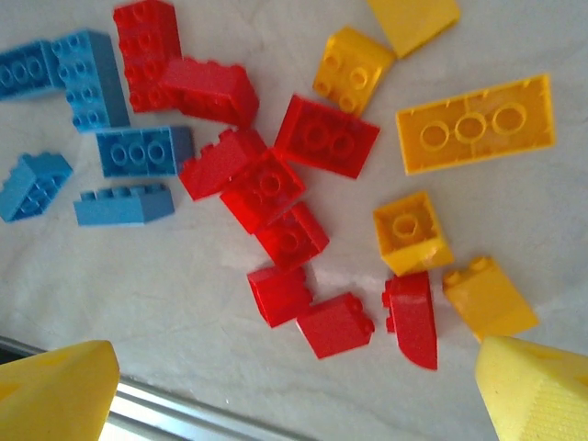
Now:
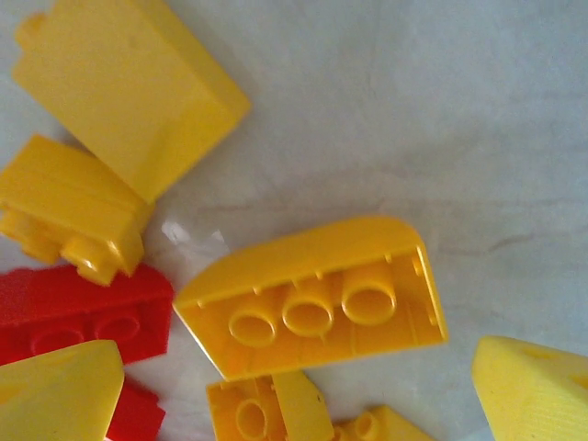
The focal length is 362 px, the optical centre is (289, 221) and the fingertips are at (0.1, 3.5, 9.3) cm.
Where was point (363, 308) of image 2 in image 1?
[504, 122]
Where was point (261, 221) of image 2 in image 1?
[443, 90]
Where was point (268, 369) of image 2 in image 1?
[436, 167]
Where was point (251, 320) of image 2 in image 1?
[435, 129]
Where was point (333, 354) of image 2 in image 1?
[479, 156]
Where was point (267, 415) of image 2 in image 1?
[419, 219]
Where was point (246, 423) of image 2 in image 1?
[402, 225]
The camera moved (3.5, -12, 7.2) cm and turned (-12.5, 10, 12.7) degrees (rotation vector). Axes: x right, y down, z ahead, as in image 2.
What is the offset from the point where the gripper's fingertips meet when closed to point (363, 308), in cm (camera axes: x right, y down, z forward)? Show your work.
Match in image 1: (504, 122)
Lens distortion: small
With the camera's turn undone = (504, 122) rotated by (12.5, -10, -12.7) degrees = (407, 2)
Disparity in y = 2 − 308 = -306 px
Pixels from centre = 2 − 221 = -219 px
Depth = (focal length × move down − pixels from centre × move ahead) ÷ disparity = (362 × (-12) − (-219) × 7.2) ÷ (-306) = (-4344 − (-1576.8)) ÷ (-306) = -2767.2 ÷ (-306) = 9.0 cm
Right of the camera = (x − centre x) × depth ÷ focal length = (363 − 289) × 9.0 ÷ 362 = 1.8 cm
Down from the camera = (y − centre y) × depth ÷ focal length = (308 − 221) × 9.0 ÷ 362 = 2.2 cm
Offset = (right, down, depth) − fingertips = (1.8, 2.2, 9.0) − (0.1, 3.5, 9.3) = (1.7, -1.3, -0.3) cm
Is that point where the fingertips would close? maybe
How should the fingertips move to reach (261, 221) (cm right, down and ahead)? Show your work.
Match in image 1: (443, 90)
Lens distortion: small
With the camera's turn undone = (443, 90) rotated by (12.5, -10, -12.7) degrees = (344, -25)
Disparity in y = -25 − 221 = -246 px
Pixels from centre = -25 − 221 = -246 px
Depth = (focal length × move down − pixels from centre × move ahead) ÷ disparity = (362 × (-12) − (-246) × 7.2) ÷ (-246) = (-4344 − (-1771.2)) ÷ (-246) = -2572.8 ÷ (-246) = 10.5 cm
Right of the camera = (x − centre x) × depth ÷ focal length = (261 − 289) × 10.5 ÷ 362 = -0.8 cm
Down from the camera = (y − centre y) × depth ÷ focal length = (221 − 221) × 10.5 ÷ 362 = 0.0 cm
Offset = (right, down, depth) − fingertips = (-0.8, 0.0, 10.5) − (0.1, 3.5, 9.3) = (-0.9, -3.5, 1.2) cm
Is that point where the fingertips would close? no
